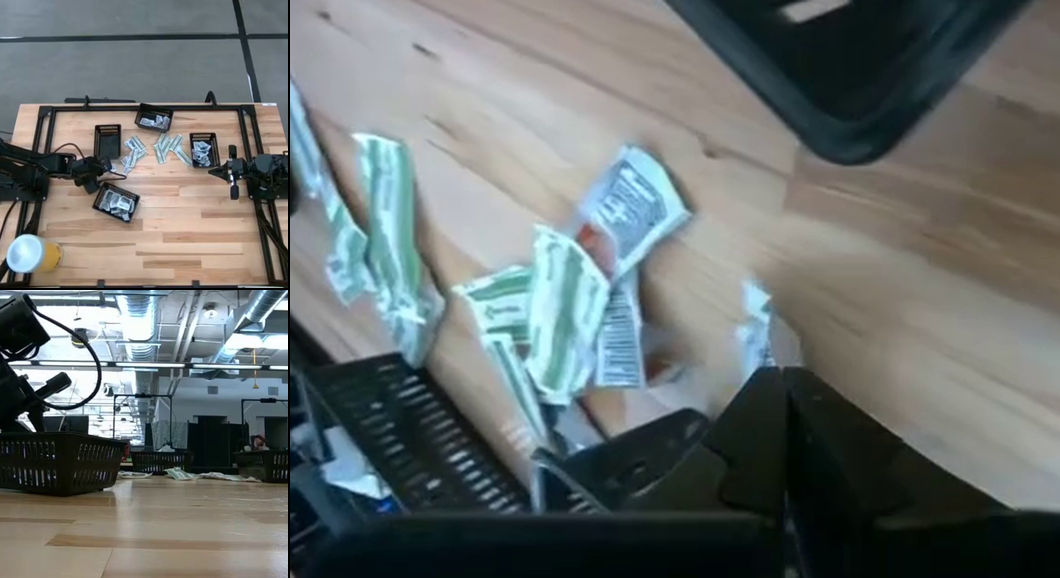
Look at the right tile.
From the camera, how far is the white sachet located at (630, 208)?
17.4 cm

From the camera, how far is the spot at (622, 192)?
17.4 cm

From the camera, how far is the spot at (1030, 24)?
9.1 cm

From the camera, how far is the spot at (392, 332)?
35.6 cm

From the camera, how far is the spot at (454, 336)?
31.0 cm

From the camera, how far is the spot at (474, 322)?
28.7 cm

